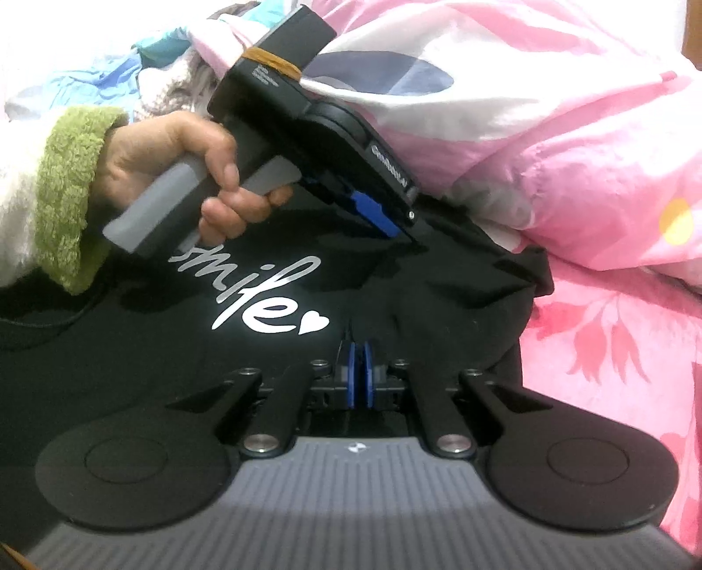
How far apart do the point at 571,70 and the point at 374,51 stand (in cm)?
17.6

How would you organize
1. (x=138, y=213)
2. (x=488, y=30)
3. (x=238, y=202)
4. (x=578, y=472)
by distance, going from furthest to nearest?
(x=488, y=30), (x=238, y=202), (x=138, y=213), (x=578, y=472)

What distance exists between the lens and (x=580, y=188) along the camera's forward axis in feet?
0.707

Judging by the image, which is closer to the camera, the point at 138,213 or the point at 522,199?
the point at 138,213

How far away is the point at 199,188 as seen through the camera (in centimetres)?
15.1

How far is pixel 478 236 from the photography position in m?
0.263

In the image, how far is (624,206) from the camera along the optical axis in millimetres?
204

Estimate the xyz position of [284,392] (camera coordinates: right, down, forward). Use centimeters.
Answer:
(-1.9, 3.0, 7.9)

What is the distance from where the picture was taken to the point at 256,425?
0.206 ft

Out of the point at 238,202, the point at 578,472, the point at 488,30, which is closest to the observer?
the point at 578,472

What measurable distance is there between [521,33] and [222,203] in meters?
0.270

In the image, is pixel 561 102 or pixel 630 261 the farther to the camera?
pixel 630 261

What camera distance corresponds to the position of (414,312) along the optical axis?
194 millimetres

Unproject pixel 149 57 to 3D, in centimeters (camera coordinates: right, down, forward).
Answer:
(-41.9, -44.0, 44.9)

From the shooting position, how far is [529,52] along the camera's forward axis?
7.61 inches

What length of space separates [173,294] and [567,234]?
1.053 ft

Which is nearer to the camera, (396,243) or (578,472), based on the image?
(578,472)

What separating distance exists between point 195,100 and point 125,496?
0.576m

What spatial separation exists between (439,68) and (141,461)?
0.972 feet

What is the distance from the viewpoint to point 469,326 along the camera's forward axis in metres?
0.183

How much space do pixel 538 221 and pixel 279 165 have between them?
220 millimetres

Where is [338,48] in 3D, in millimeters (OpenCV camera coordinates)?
(-18, -222, 264)

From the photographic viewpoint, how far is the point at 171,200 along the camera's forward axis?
0.472ft
